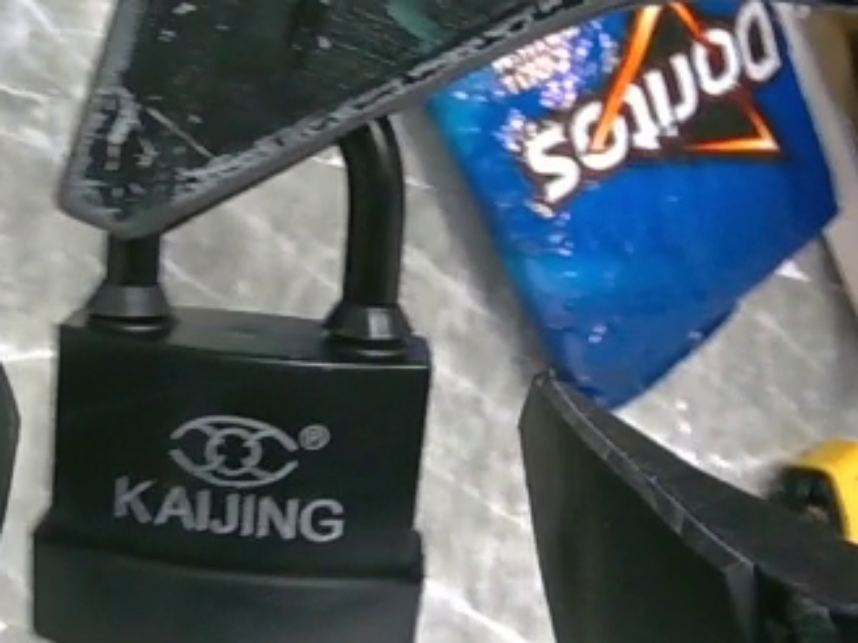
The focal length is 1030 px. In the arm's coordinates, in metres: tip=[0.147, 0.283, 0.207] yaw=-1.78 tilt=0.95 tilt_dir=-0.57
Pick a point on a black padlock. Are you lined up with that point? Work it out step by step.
Black padlock: at (223, 531)
Going straight down, the gripper lands at: (262, 404)
Gap right in the picture ~ -0.010 m
Gap up in the picture ~ -0.015 m
Picture right, in the arm's axes = (cos(yaw), sin(yaw)) = (cos(-1.78), sin(-1.78)) = (-0.208, -0.978)
Picture up, in the arm's axes = (-sin(yaw), cos(yaw)) = (0.978, -0.208)
Move = gap right * picture right + gap up * picture up = -0.010 * (-0.208, -0.978) + (-0.015) * (0.978, -0.208) = (-0.013, 0.013) m
Goal = tip + move = (0.147, 0.283) + (-0.013, 0.013) = (0.134, 0.296) m
Distance to move = sqrt((-0.013)**2 + 0.013**2) = 0.018 m
Lined up (within 0.02 m)? 0.018 < 0.02, so yes
